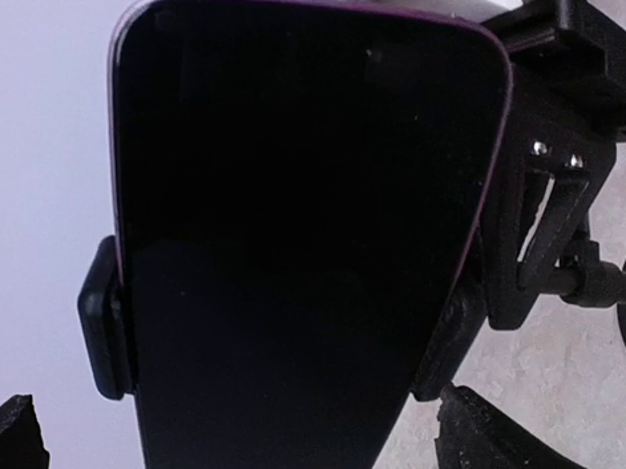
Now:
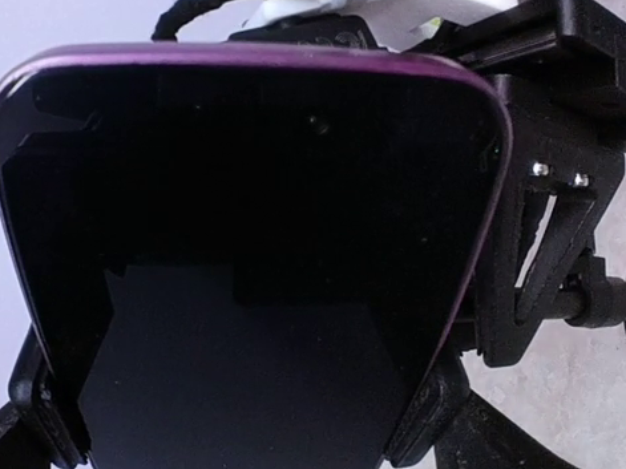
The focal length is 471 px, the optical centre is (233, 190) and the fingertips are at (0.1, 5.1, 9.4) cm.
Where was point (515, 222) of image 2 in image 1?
[517, 192]
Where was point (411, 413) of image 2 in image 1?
[436, 336]
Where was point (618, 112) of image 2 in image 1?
[609, 101]
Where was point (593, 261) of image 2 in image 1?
[588, 244]
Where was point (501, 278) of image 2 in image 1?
[505, 245]
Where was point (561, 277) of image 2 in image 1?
[558, 250]
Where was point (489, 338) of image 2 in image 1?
[494, 301]
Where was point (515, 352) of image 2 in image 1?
[517, 315]
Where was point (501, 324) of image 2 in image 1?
[505, 288]
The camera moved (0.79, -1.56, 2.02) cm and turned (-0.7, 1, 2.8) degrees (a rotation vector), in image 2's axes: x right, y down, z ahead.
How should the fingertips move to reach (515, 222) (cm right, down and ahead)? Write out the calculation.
In image 1: (517, 192)
Lens distortion: too large to triangulate
Estimated depth ≈ 11.5 cm
Right of the camera ≈ 7.8 cm
Down from the camera ≈ 0.9 cm
From the fingertips = (right, down, depth) - fingertips = (7.8, 0.9, 11.5) - (0.1, 5.1, 9.4) = (7.7, -4.2, 2.1) cm
If I closed now, would that point be between the fingertips? no
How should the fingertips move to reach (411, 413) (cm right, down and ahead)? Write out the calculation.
In image 1: (436, 336)
Lens distortion: too large to triangulate
Estimated depth ≈ 8.8 cm
Right of the camera ≈ 3.8 cm
Down from the camera ≈ 4.8 cm
From the fingertips = (right, down, depth) - fingertips = (3.8, 4.8, 8.8) - (0.1, 5.1, 9.4) = (3.7, -0.3, -0.6) cm
If I closed now, would that point be between the fingertips? maybe
